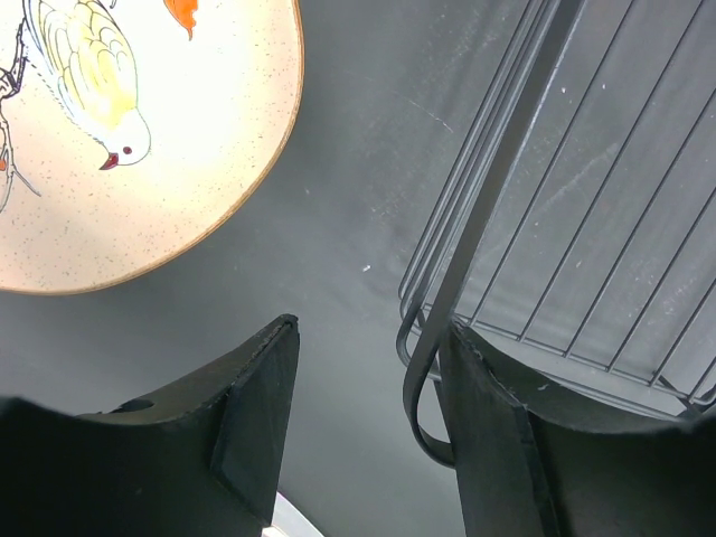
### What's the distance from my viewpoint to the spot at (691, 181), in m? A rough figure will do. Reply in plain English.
The spot at (691, 181) has a depth from the camera of 0.24 m.

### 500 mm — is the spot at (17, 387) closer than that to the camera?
yes

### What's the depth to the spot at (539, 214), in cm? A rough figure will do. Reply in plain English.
From the lens, the spot at (539, 214) is about 23 cm away.

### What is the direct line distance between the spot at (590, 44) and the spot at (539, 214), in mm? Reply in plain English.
In the real scene, the spot at (590, 44) and the spot at (539, 214) are separated by 84 mm, point to point.

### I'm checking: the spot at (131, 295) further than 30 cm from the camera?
no

